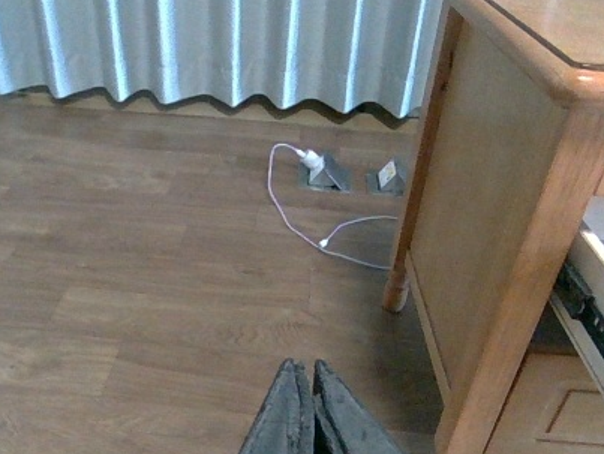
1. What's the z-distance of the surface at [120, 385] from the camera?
The camera is 82.3 centimetres from the surface at [120, 385].
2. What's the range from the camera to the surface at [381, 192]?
That's 140.5 centimetres.
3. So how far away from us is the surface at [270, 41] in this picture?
Somewhere near 166.2 centimetres.
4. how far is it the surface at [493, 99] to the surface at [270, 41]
It comes to 118.7 centimetres.
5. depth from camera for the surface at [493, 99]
57.2 centimetres from the camera.
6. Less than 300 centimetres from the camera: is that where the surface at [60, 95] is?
Yep.
